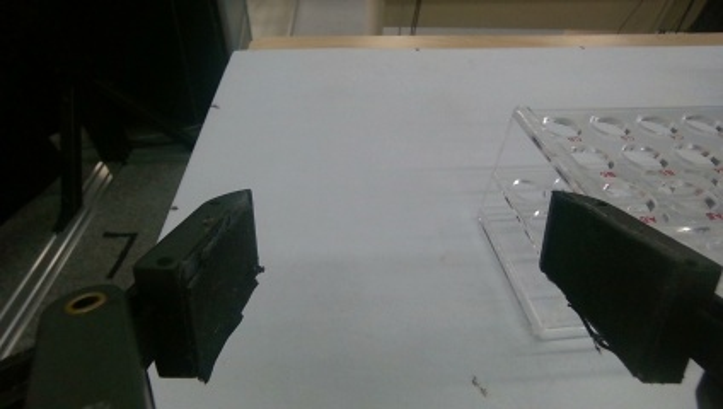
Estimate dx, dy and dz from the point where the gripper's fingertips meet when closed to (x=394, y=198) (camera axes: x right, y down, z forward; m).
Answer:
(0.011, -0.006, 0.121)

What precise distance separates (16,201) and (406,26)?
1488 millimetres

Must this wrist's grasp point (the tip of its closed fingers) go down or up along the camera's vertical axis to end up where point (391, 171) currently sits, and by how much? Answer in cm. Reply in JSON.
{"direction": "up", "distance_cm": 2.5}

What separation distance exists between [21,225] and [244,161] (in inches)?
51.82

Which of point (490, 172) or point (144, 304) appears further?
point (490, 172)

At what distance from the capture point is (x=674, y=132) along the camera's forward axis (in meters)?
0.170

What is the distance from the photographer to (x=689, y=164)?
151mm

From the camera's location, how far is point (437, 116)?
0.308 meters

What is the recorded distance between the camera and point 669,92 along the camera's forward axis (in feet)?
1.168

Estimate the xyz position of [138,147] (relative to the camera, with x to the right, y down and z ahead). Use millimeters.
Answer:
(-866, -223, 1435)

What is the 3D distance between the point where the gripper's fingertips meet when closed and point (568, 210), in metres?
0.047

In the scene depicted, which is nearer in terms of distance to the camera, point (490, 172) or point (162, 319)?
point (162, 319)

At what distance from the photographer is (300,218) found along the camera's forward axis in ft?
0.713

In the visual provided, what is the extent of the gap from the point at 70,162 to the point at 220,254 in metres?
1.389

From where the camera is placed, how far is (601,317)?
83 millimetres

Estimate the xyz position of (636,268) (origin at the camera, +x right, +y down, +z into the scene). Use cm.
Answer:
(5.6, 1.3, 7.4)

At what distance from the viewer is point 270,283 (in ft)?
0.603

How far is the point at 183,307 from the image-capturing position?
6.4cm

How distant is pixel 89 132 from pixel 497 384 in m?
1.549

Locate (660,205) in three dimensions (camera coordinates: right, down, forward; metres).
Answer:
(0.109, 0.000, 0.134)

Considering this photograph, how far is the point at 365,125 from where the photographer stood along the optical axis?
11.59 inches

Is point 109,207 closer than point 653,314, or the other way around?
point 653,314

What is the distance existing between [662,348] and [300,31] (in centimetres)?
268.0

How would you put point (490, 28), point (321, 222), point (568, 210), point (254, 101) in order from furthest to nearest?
point (490, 28)
point (254, 101)
point (321, 222)
point (568, 210)

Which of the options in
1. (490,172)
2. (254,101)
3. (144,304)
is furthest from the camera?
(254,101)

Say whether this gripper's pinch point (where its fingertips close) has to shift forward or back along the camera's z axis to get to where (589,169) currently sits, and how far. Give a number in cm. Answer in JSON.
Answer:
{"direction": "forward", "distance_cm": 3.3}

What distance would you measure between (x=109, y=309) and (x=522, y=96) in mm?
360
